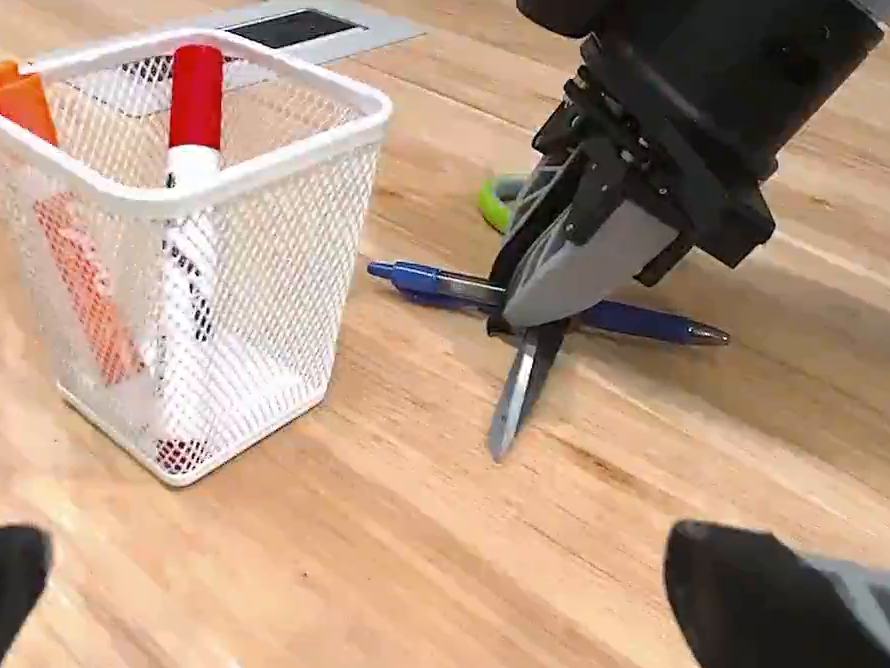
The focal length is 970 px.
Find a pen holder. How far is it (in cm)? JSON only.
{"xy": [202, 266], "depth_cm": 24.7}
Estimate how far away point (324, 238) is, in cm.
28.4
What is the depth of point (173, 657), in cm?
24.7
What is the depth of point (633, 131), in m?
0.321
